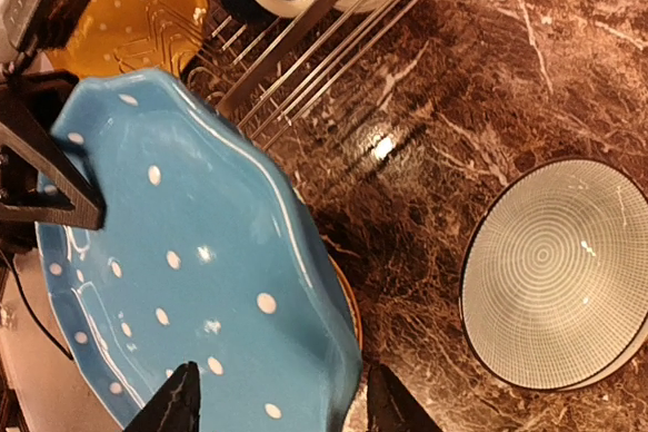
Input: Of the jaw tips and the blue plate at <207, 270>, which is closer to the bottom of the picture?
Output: the jaw tips
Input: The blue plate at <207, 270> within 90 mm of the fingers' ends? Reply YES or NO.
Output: YES
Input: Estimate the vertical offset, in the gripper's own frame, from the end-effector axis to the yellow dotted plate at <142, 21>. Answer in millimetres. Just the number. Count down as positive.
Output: -93
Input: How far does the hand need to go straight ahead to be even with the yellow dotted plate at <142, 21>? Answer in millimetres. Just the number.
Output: 362
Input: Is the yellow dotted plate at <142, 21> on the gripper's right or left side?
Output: left
